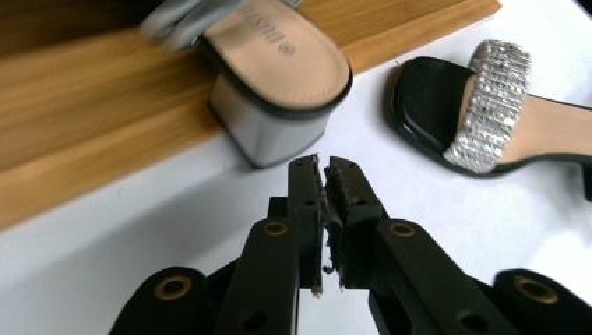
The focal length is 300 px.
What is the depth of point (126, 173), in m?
0.14
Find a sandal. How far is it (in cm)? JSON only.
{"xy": [282, 84], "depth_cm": 12.1}
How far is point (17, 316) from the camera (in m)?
0.12
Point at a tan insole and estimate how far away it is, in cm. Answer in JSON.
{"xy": [282, 56], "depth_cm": 12.7}
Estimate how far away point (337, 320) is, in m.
0.15
